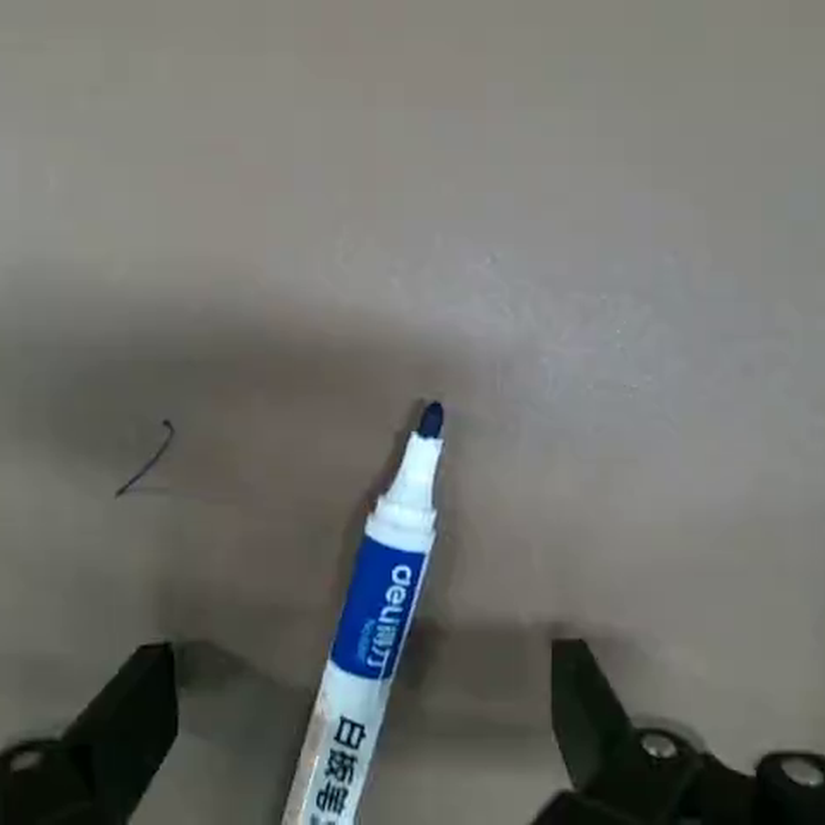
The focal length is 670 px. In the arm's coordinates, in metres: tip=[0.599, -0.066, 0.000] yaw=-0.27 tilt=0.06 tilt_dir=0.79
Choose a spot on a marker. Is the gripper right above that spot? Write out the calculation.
Marker: at (378, 619)
Spot straight below the gripper: (369, 648)
Offset right in the image ≈ 0.002 m
Offset up in the image ≈ 0.014 m
Image right, in the arm's axes = (cos(yaw), sin(yaw)) = (cos(-0.27), sin(-0.27)) = (0.964, -0.267)
Image up, in the arm's axes = (-sin(yaw), cos(yaw)) = (0.267, 0.964)
Move = offset right × image right + offset up × image up = 0.002 × (0.964, -0.267) + 0.014 × (0.267, 0.964) = (0.006, 0.013) m
Goal = tip + move = (0.599, -0.066) + (0.006, 0.013) = (0.605, -0.053) m
Length of the move = √(0.006² + 0.013²) = 0.014 m
Lined up (within 0.02 m)? 0.014 < 0.02, so yes
